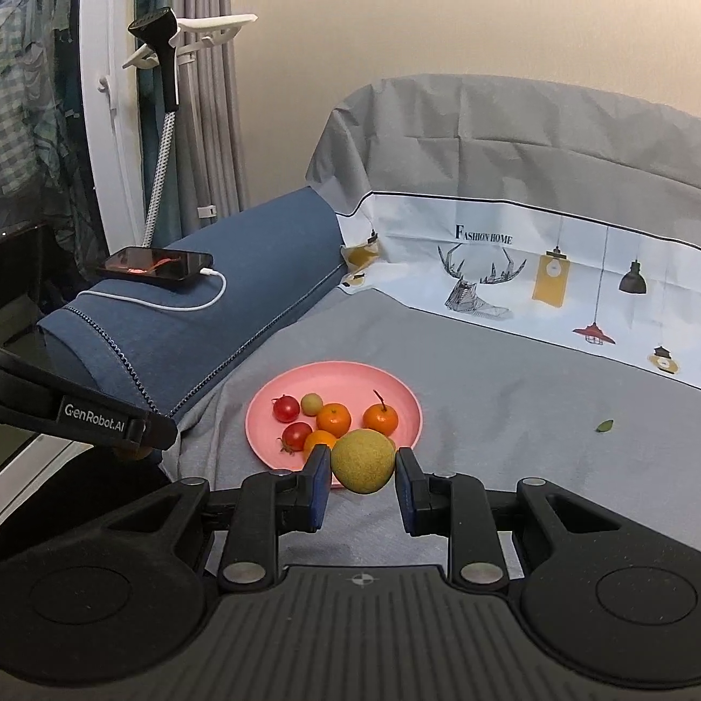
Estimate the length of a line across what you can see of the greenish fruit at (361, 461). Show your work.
Physical size ≈ 2.3 cm
Endpoints: (345, 487), (380, 433)
Size in the image = √((380 - 345)² + (487 - 433)²) = 64 px
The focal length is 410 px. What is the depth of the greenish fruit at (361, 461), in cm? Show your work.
Depth = focal length · physical size / size in the image = 410 · 2.3 / 64 = 14.7 cm
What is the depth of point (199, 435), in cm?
42.7
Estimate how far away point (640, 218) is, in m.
0.608
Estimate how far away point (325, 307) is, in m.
0.694
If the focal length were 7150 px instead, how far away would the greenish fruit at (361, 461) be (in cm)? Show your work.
Depth = focal length · physical size / size in the image = 7150 · 2.3 / 64 = 257.0 cm
